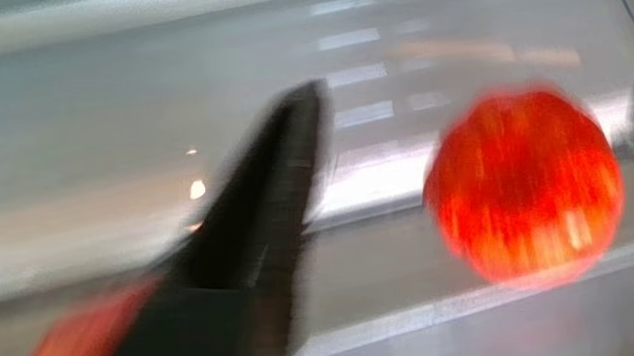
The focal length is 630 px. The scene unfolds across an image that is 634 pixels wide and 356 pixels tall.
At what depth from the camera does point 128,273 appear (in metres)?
0.347

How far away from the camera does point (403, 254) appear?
0.350 meters

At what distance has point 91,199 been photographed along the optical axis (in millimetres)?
324

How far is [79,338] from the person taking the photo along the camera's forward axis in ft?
0.749

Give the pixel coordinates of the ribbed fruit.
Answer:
(525, 184)

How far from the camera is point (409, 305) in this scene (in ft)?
1.107

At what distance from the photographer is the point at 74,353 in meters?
0.225

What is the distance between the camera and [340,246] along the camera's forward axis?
14.02 inches
